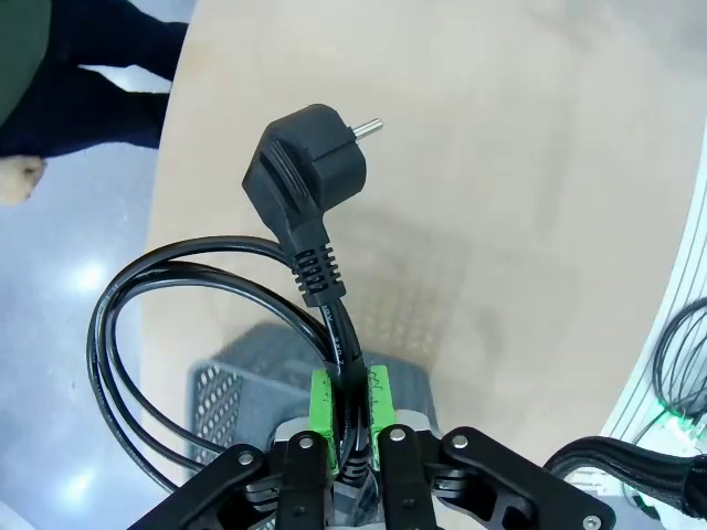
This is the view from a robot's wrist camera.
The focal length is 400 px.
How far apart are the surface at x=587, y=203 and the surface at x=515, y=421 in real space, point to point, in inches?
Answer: About 10.1 in.
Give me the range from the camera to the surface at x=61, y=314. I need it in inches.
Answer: That's 59.5 in.
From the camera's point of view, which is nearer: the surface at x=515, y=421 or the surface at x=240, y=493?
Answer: The closer one is the surface at x=240, y=493.
